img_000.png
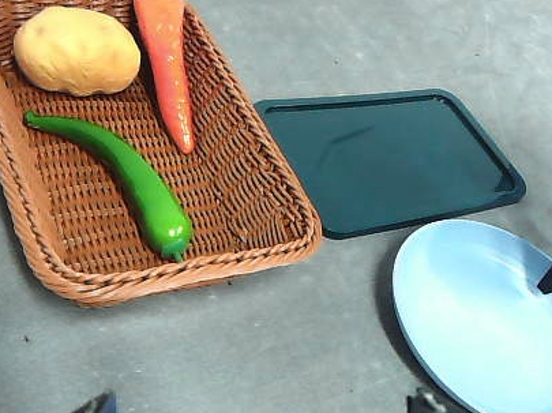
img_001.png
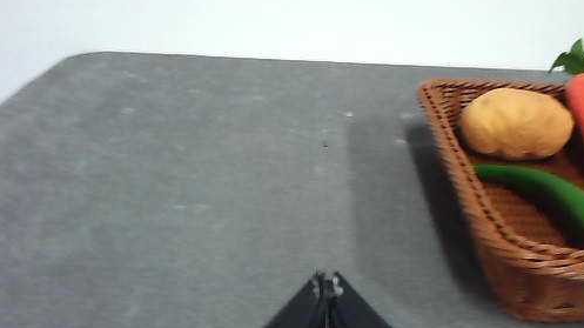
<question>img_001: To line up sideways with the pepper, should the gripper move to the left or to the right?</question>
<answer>right</answer>
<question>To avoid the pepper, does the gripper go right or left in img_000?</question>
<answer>right</answer>
